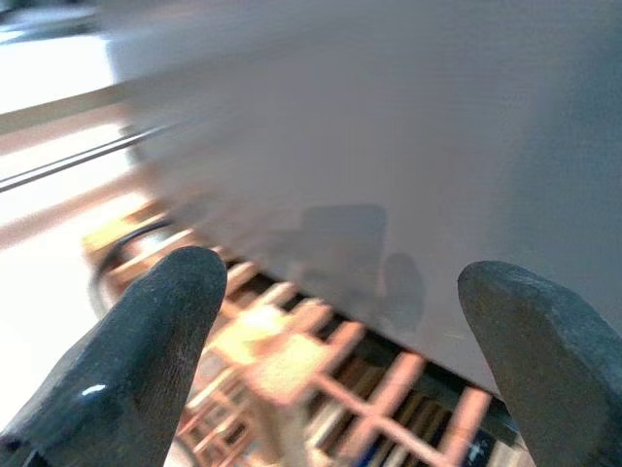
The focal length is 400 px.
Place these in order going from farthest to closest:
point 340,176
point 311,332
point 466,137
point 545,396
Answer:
point 311,332 > point 340,176 > point 466,137 > point 545,396

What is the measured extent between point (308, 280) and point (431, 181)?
0.144 m

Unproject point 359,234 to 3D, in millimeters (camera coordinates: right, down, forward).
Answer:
(27, 1, 248)

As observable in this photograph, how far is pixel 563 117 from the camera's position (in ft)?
0.481

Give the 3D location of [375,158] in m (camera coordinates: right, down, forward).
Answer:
(0.032, -0.039, 0.209)

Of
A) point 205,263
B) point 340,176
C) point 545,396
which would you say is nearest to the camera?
point 545,396

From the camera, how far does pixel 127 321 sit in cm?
6.5

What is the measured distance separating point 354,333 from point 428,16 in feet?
0.693

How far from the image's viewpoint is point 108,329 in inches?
2.49

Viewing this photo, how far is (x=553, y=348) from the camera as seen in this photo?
0.069 metres

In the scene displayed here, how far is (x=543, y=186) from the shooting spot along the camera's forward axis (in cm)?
16.4

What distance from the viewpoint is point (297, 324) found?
1.016 feet

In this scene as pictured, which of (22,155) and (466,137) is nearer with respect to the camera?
(466,137)

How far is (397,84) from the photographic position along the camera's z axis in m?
0.180

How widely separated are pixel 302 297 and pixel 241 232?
0.246 ft

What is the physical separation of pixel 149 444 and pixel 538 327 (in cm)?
7.1

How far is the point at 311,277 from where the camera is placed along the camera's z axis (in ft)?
1.002

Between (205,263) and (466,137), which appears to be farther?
(466,137)

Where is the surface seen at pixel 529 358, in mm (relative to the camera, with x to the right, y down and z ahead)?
(40, 23, 74)

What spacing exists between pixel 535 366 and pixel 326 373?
22.3 cm

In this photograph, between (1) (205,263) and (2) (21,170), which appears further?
(2) (21,170)

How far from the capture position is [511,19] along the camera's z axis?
0.462 feet
